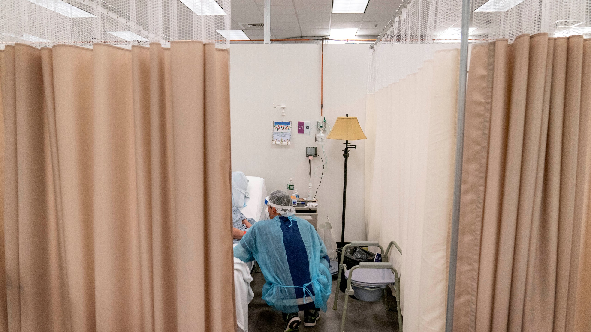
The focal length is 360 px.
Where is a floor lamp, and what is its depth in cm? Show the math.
Location: (346, 134)
Endpoints: (341, 246), (347, 114)
Size in the image = √((347 - 341)² + (246 - 114)²) = 132 px
Real size ≈ 119.0 cm
Distance = focal length × real size / size in the image = 360 × 119.0 / 132 = 324.5 cm
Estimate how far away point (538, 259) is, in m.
1.505
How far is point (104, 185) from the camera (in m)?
1.446
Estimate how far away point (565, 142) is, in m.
1.452
